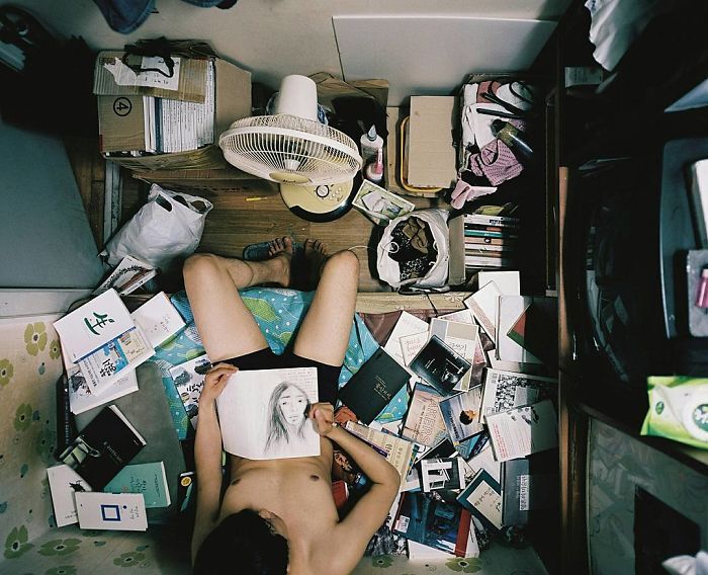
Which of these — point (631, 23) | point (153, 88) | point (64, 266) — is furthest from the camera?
point (64, 266)

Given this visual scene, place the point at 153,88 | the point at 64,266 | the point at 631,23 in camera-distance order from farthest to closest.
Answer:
the point at 64,266, the point at 153,88, the point at 631,23

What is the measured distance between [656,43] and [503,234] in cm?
100

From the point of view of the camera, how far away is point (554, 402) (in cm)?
179

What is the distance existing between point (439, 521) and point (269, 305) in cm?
115

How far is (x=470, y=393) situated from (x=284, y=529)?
90 cm

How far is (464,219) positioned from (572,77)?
0.69 metres

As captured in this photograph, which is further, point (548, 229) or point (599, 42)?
point (548, 229)

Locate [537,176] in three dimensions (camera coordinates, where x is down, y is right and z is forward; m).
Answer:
(-0.47, 0.77, 1.81)

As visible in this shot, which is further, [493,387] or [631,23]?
[493,387]

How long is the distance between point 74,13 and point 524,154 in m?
1.77

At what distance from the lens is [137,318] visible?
1.77 metres

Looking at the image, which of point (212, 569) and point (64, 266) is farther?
point (64, 266)

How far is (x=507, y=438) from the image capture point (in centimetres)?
179

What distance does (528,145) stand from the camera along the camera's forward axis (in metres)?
1.73

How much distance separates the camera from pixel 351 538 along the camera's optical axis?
58.8 inches

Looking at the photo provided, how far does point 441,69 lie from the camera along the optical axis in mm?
1840

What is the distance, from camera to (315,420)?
157cm

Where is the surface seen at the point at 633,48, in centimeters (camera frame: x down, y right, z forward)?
(-65, 76, 117)

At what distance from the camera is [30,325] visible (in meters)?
1.66

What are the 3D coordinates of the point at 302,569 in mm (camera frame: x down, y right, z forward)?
(932, -169, 1422)

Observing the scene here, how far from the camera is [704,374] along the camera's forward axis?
925mm

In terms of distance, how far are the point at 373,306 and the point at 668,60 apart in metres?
1.22
